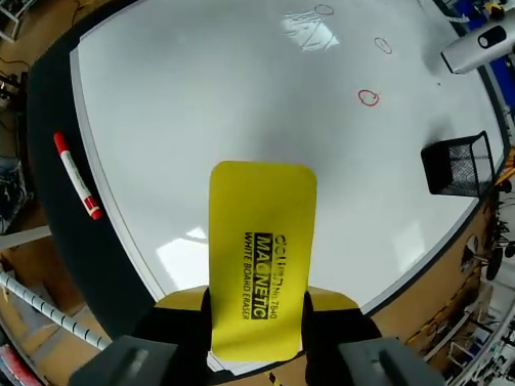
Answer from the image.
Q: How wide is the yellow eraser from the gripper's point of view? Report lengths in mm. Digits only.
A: 47
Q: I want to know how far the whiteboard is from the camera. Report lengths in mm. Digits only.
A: 225
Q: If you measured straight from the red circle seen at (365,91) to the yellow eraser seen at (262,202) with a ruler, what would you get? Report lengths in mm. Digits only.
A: 245
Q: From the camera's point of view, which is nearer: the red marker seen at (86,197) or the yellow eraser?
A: yellow eraser
